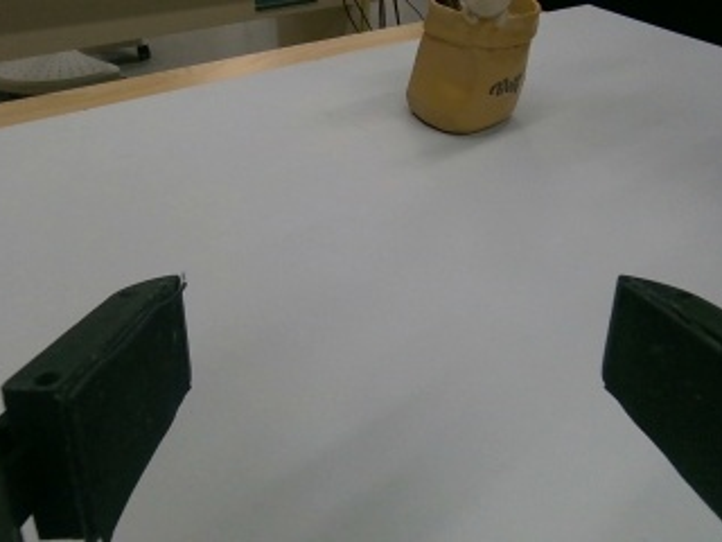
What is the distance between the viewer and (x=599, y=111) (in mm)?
394

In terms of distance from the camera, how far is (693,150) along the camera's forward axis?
353 millimetres

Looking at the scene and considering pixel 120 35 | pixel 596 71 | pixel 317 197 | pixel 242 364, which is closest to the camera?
pixel 242 364

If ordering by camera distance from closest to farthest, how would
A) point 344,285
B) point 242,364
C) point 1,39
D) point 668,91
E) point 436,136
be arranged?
point 242,364 < point 344,285 < point 436,136 < point 668,91 < point 1,39

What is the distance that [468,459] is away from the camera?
0.17m

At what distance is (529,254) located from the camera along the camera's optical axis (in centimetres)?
26.0

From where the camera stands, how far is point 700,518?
0.17 metres

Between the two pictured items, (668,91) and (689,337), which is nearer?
(689,337)

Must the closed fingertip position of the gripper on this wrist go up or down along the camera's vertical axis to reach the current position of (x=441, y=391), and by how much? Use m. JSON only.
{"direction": "down", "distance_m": 0.040}

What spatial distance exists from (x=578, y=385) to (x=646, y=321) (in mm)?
128

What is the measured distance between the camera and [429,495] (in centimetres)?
16.5

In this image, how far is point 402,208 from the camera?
0.28m

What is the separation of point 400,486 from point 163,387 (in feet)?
0.36

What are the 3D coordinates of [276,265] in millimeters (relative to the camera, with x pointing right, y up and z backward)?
(-42, 3, -244)

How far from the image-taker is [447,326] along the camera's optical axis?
22.0 cm

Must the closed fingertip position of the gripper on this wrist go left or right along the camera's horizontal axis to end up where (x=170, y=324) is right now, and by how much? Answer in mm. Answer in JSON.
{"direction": "left", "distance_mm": 39}

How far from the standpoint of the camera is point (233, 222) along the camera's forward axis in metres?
0.27

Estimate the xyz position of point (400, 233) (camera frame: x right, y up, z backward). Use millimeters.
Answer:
(21, 20, -267)

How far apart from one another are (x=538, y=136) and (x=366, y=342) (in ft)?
0.76

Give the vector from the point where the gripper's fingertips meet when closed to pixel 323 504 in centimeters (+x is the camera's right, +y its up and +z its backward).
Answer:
(-1.8, -7.0, -4.7)

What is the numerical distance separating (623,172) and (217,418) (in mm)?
294

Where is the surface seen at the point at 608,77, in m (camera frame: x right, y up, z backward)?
(0.223, 0.175, -0.447)

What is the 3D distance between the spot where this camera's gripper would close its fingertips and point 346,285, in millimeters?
123

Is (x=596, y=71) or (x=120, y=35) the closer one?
(x=596, y=71)

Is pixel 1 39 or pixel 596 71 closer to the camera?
pixel 596 71

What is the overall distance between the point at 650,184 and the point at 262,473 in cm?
29.3

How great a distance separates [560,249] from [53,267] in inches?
10.19
